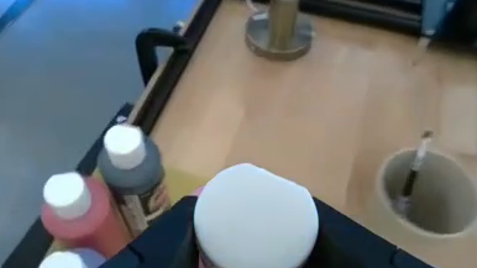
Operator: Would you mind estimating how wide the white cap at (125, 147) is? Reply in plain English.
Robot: The white cap at (125, 147) measures 2.9 cm across.
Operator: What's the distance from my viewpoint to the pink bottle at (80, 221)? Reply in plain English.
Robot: Along the camera's viewing axis, the pink bottle at (80, 221) is 28.0 cm out.
